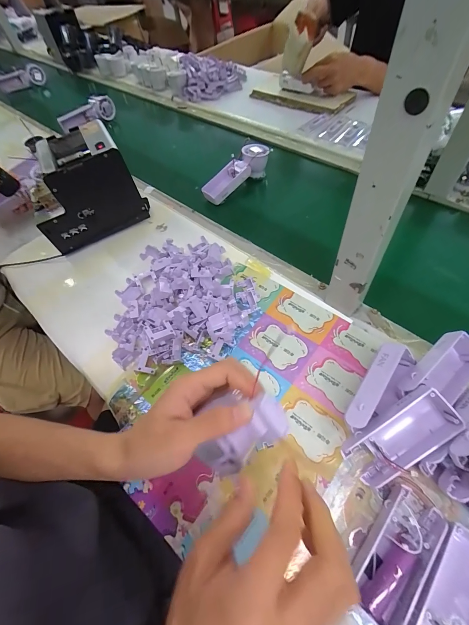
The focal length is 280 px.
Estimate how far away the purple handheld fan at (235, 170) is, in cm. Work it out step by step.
Edges: (206, 200), (269, 148)
Real span ≈ 17.7 cm
Span in pixels = √((269 − 206)² + (200 − 148)²) = 82 px
Distance from the camera = focal length × real span / span in pixels = 280 × 17.7 / 82 = 60.4 cm
